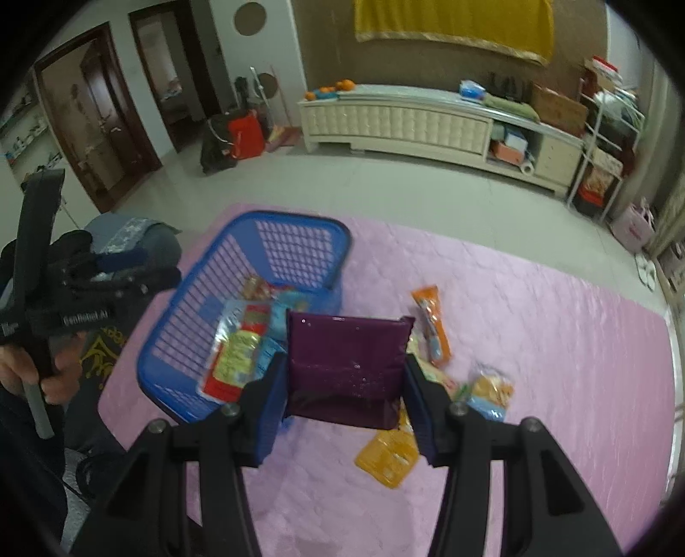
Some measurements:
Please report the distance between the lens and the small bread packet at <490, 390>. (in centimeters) Around 25.5 centimeters
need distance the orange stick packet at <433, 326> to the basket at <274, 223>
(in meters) Around 0.238 meters
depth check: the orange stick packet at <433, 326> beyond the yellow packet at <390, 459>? Yes
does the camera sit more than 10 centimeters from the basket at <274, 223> Yes
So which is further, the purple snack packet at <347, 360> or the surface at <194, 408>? The surface at <194, 408>
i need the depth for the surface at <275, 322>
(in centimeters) Around 31.0 centimeters
